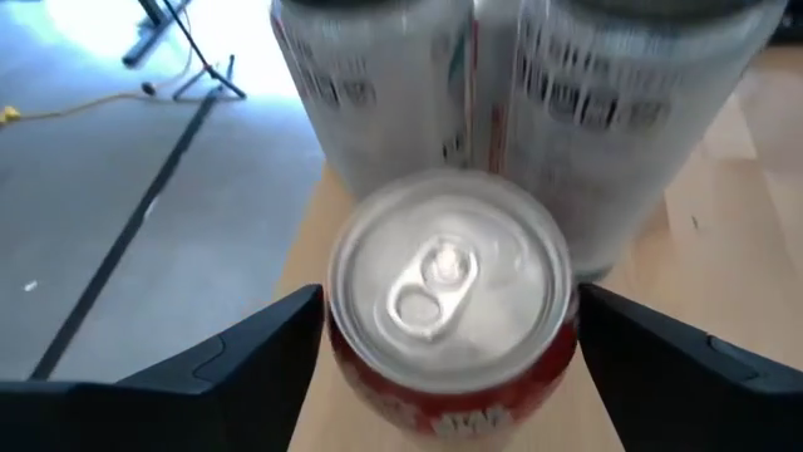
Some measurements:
Please estimate the fingertips' distance from the red can at pixel <453, 301>. (in m) A rough figure will do. -> 0.03 m
